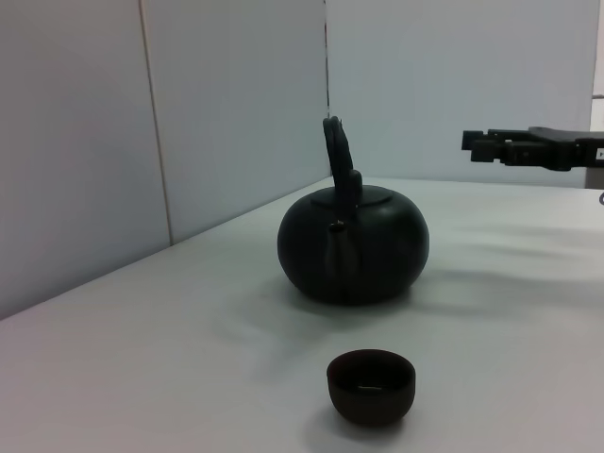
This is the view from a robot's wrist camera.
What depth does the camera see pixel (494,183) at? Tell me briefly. Maybe 89.4 centimeters.
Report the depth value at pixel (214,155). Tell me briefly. It's 74.5 centimeters away.
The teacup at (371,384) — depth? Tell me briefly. Approximately 35.6 centimeters.
